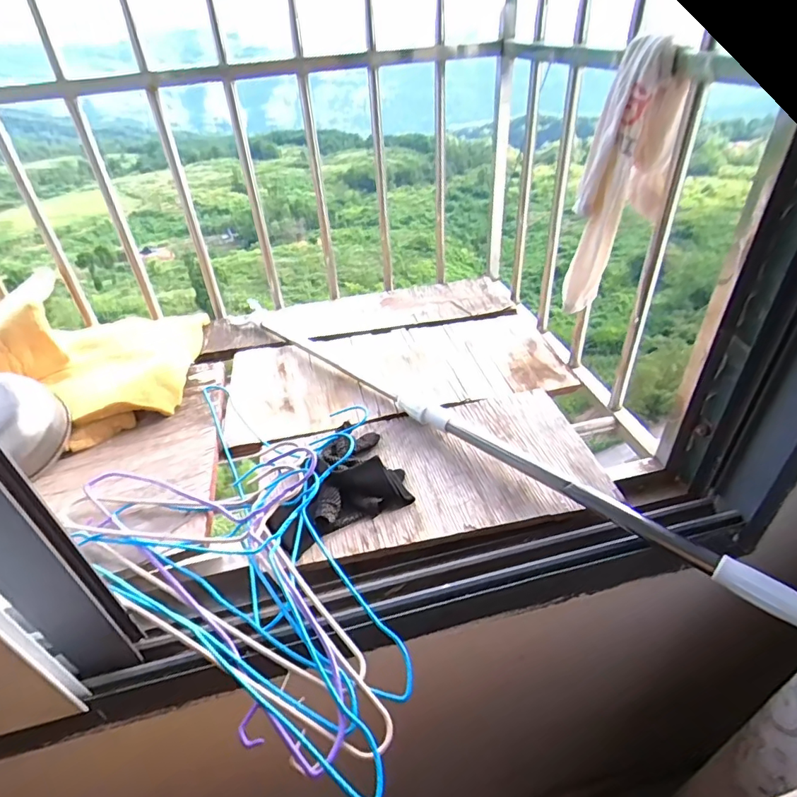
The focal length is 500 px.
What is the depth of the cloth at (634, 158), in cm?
57.1
